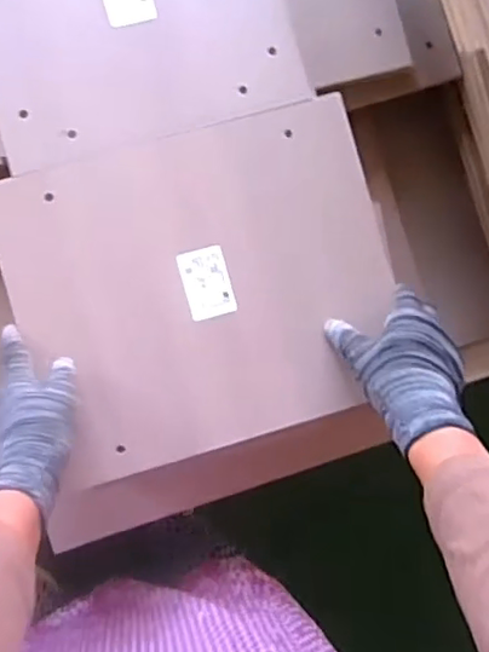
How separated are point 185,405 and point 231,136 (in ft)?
0.808

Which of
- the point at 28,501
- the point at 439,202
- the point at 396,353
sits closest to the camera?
the point at 28,501

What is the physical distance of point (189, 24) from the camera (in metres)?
0.632

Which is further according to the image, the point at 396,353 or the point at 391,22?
the point at 391,22

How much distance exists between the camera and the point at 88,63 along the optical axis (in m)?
0.617

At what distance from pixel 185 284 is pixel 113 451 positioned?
159 mm

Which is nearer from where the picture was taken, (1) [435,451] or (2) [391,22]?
(1) [435,451]

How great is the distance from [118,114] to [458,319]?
47.4 cm

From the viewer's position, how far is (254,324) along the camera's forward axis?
2.108 ft

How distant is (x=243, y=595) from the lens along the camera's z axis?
0.762 m

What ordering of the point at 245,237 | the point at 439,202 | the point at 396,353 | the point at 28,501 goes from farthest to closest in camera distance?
the point at 439,202 > the point at 245,237 > the point at 396,353 > the point at 28,501

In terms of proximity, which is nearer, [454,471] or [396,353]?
[454,471]

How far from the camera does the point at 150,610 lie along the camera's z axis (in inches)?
29.11

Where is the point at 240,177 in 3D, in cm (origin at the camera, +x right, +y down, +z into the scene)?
(-0.4, -13.5, 64.3)

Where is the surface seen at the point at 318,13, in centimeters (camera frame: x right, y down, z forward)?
(7.2, -30.3, 68.6)

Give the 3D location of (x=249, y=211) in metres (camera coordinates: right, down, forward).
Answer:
(0.004, -0.104, 0.644)

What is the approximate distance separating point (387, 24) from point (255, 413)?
0.401 metres

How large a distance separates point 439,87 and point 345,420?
37.7 cm

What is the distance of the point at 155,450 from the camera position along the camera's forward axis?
2.073 ft

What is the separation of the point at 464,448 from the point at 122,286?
30.6 centimetres

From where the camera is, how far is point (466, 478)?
496 mm

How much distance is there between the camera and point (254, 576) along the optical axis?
2.642 ft

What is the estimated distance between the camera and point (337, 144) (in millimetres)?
653
